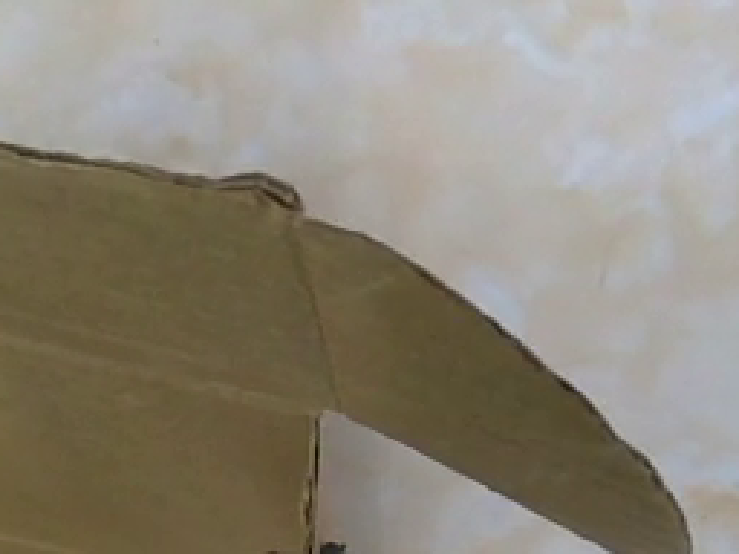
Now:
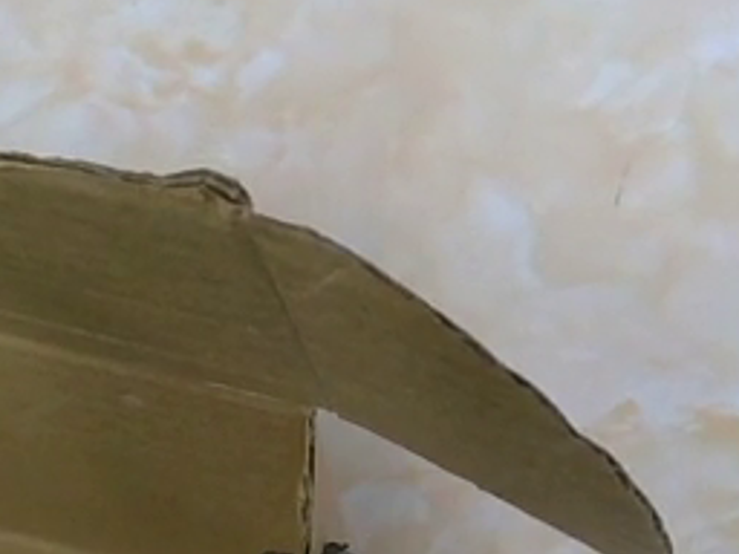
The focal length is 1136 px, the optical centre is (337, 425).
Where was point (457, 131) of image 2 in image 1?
[442, 218]
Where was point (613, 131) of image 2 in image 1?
[594, 211]
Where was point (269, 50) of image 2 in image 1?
[252, 142]
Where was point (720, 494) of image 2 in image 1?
out of view
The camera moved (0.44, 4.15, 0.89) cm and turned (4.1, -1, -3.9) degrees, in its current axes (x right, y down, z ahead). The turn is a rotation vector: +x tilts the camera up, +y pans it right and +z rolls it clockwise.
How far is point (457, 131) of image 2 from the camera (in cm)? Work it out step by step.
Match in image 1: (442, 218)
Lens distortion: small
Corrected for the turn = (442, 218) rotated by (-4.1, 1, 3.9) degrees = (472, 309)
Shift in y = 309 - 131 = 178 px
Pixels from centre = 309 - 425 = -116 px
Depth = (focal length * move down - pixels from centre * move ahead) / shift = (1136 * 4.15 - (-116) * 0.89) / 178 = (4714.4 - (-103.24)) / 178 = 4817.64 / 178 = 27.1 cm
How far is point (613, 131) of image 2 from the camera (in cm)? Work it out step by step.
Match in image 1: (594, 211)
Lens distortion: small
Corrected for the turn = (594, 211) rotated by (-4.1, 1, 3.9) degrees = (623, 312)
Shift in y = 312 - 131 = 181 px
Pixels from centre = 312 - 425 = -113 px
Depth = (focal length * move down - pixels from centre * move ahead) / shift = (1136 * 4.15 - (-113) * 0.89) / 181 = (4714.4 - (-100.57)) / 181 = 4814.97 / 181 = 26.6 cm
